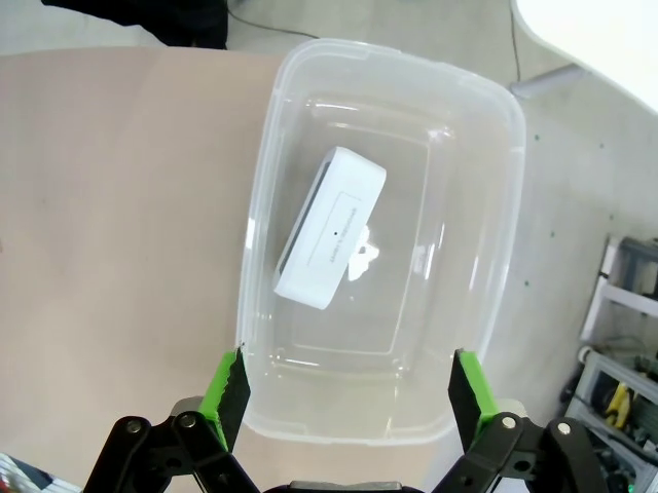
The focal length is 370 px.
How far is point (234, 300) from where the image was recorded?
0.373 metres

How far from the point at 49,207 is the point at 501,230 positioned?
459mm

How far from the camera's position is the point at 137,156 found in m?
0.333

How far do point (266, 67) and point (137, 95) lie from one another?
13.6 centimetres

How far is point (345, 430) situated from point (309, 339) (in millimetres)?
109

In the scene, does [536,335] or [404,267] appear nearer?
[404,267]

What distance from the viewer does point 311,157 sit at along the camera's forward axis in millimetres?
354

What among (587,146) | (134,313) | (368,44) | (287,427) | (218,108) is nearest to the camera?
(368,44)

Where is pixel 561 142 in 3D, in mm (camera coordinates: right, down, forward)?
(988, -483, 1321)

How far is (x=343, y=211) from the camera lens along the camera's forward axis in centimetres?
29.5

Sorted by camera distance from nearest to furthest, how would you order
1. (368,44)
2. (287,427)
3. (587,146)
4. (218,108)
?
(368,44) < (287,427) < (218,108) < (587,146)

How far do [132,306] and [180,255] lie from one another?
82 millimetres

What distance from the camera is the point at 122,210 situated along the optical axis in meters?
0.341

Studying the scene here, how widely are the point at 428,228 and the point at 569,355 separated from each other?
5.434ft

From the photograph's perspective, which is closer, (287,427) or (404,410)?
(287,427)

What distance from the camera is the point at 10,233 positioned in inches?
12.78

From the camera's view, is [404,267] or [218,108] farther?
[404,267]

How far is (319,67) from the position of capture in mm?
271

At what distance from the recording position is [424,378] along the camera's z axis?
388 mm

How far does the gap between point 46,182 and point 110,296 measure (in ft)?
0.488

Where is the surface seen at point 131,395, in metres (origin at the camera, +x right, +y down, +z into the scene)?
(-0.235, 0.166, 0.378)

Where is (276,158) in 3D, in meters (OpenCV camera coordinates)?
(-0.040, -0.073, 0.271)

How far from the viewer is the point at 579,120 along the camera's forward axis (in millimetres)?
1317
